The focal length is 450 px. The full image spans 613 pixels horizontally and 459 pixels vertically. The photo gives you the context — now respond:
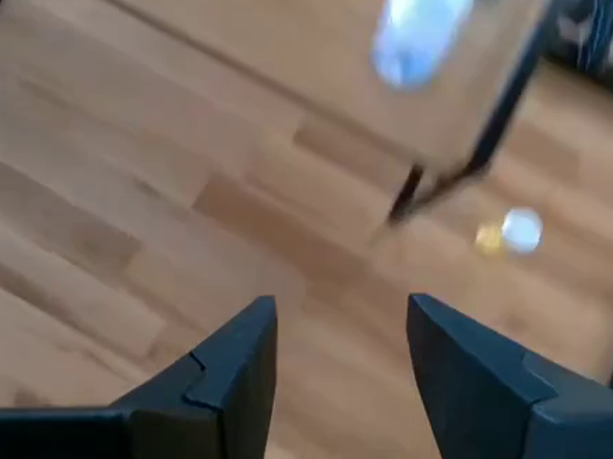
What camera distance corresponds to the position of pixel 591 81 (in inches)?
16.52

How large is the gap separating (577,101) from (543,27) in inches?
8.08

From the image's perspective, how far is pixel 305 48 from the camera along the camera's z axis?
249mm

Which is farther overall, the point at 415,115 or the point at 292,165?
the point at 292,165

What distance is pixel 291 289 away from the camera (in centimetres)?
37.6

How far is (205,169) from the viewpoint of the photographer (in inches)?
15.24

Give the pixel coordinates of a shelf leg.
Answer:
[411, 193]

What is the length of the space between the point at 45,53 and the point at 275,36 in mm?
262

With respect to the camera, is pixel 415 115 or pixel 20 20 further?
pixel 20 20

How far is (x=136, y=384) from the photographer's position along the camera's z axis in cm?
35.8

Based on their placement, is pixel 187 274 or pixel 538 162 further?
pixel 538 162

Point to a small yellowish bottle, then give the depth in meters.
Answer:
(507,235), 0.394 meters

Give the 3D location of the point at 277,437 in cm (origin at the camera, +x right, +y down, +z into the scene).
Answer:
(-2.3, 16.6, 35.8)

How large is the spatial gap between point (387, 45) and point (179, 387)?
20.0cm

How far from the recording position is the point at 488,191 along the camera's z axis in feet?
1.31

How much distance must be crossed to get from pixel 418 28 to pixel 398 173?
0.21 metres

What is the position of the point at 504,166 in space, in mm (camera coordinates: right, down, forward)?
(176, -56, 403)

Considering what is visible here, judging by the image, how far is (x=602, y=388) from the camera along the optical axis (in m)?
0.06

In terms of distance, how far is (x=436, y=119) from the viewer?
246 millimetres
